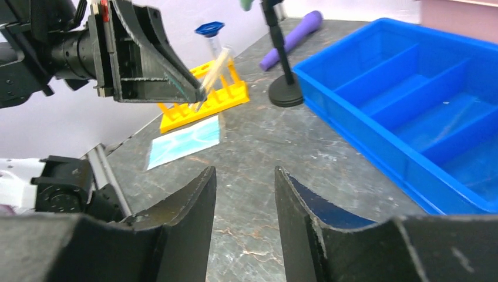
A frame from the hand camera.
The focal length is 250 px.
**Question:** In a vertically flipped version of this photo, is the blue divided tray at x=400, y=84 on the left or right?
A) right
B) left
**Answer:** A

**Question:** To drag the blue divided tray at x=400, y=84 toward the middle of the image, which side of it do you hold, right or left?
A) left
B) right
**Answer:** A

**Question:** To get closer to the light-blue paper mask, which way should the gripper slide sideways in the camera's view, left or right?
A) right
B) left
**Answer:** B

